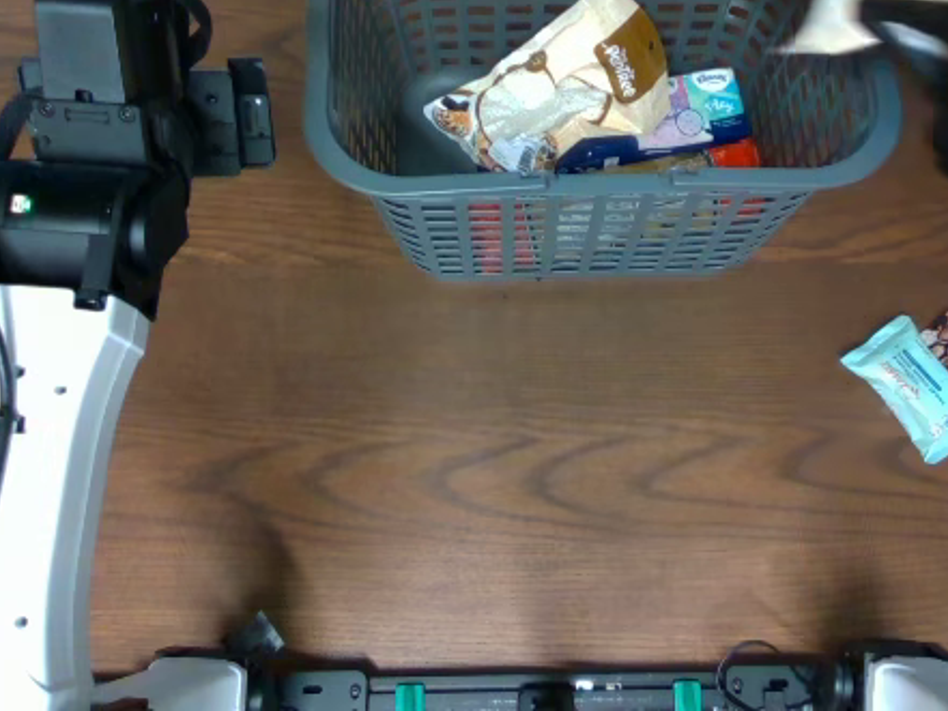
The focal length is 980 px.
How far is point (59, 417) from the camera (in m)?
0.401
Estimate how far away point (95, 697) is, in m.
0.515
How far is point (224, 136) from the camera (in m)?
0.592
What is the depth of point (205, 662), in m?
0.676
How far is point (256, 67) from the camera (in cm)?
60.4
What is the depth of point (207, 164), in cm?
59.8
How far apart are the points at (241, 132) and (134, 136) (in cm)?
16.1
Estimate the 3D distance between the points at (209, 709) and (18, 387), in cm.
31.6
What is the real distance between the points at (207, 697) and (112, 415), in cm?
26.9
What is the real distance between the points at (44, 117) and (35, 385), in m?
0.133
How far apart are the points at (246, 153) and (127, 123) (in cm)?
16.8
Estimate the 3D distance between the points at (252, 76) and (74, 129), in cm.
16.8
